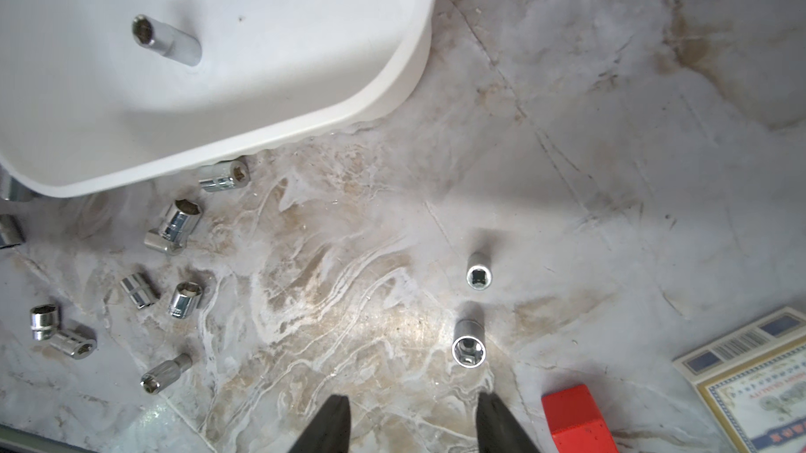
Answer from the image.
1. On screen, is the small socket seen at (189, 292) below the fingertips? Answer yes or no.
No.
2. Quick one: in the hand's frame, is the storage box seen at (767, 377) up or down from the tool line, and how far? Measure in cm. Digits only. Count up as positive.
-3.3
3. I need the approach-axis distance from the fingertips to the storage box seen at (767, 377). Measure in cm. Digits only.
4.1
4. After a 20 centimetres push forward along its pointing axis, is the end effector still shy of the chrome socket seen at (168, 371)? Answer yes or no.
No.
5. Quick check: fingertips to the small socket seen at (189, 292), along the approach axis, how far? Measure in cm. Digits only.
11.5
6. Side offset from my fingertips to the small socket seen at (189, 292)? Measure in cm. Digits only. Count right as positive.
-16.6
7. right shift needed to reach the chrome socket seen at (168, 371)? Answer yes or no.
No.
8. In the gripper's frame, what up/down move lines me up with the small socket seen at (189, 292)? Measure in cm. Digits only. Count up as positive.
-4.1
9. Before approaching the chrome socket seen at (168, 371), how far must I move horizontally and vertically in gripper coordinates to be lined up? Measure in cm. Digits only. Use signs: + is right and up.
(-18.8, -9.6)
